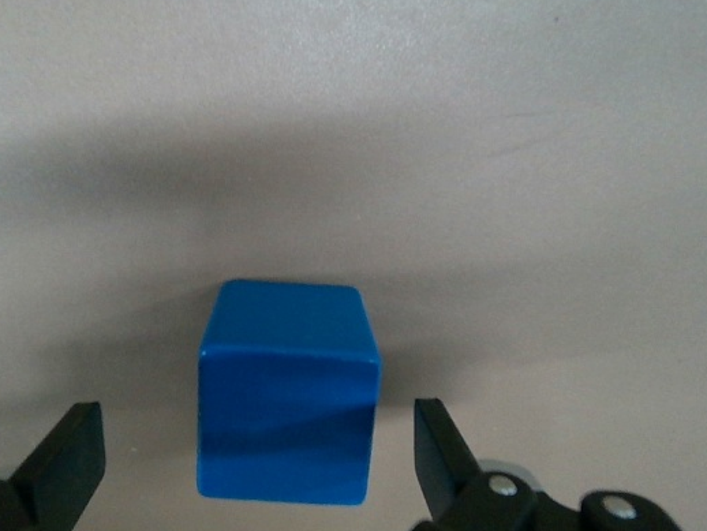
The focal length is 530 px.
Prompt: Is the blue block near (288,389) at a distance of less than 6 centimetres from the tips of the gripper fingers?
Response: Yep.

